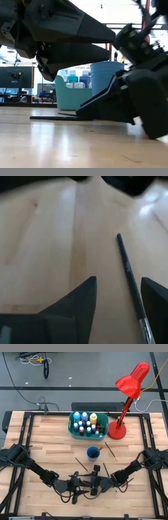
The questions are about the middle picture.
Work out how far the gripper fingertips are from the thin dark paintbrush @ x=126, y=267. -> 0.038 m from the fingertips.
